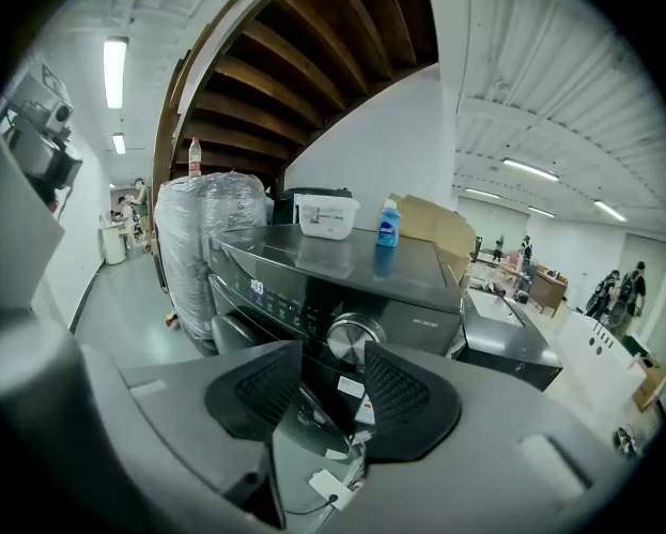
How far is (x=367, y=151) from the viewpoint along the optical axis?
1.342 metres

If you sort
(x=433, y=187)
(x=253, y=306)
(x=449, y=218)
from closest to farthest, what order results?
(x=253, y=306)
(x=449, y=218)
(x=433, y=187)

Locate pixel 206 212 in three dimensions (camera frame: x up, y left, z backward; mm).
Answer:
(244, 569, -595)

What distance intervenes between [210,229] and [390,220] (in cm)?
75.2

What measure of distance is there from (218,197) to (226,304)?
1.810 feet

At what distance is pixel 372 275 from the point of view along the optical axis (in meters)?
0.200

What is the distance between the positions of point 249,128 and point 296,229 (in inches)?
53.30

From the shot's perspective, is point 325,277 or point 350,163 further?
point 350,163

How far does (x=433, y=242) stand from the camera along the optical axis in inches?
21.23

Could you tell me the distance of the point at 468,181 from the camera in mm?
3487

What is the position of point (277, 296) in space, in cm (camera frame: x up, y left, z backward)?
(-4.4, 8.2, -22.8)

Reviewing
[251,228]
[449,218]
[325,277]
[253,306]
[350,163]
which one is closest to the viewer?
[325,277]

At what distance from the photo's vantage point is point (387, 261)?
265mm

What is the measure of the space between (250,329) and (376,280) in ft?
0.820

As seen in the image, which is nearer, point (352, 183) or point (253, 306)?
point (253, 306)

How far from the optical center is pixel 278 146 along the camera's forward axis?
4.840 feet

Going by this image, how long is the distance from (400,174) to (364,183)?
356 millimetres

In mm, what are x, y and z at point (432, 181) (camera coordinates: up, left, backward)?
(782, -914, -1237)

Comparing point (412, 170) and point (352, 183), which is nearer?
point (412, 170)

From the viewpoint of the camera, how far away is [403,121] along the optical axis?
1104 millimetres

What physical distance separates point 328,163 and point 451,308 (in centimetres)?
182.3

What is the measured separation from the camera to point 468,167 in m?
2.936

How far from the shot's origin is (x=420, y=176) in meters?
1.250
